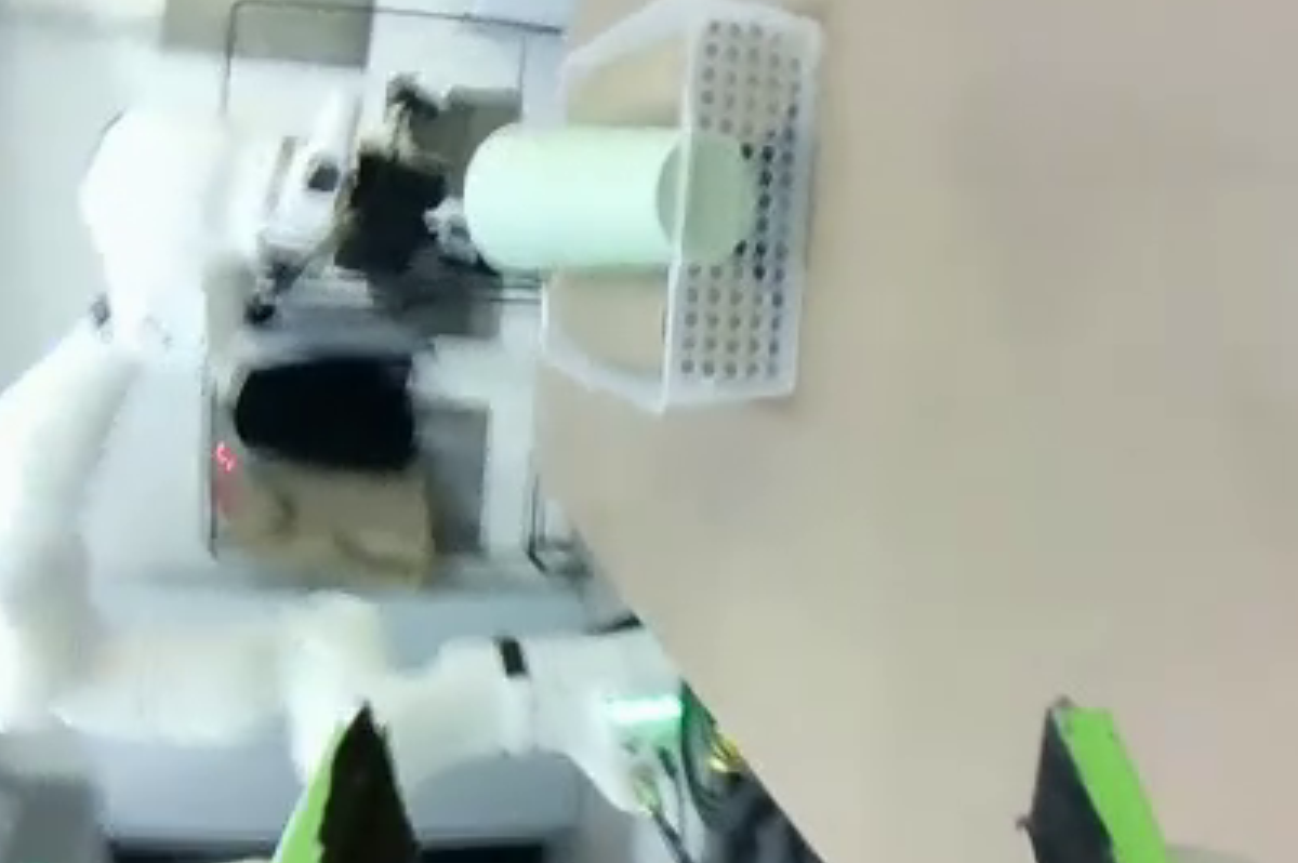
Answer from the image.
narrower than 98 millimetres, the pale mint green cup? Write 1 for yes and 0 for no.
1
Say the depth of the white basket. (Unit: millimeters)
563
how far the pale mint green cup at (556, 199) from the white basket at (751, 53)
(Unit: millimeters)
125
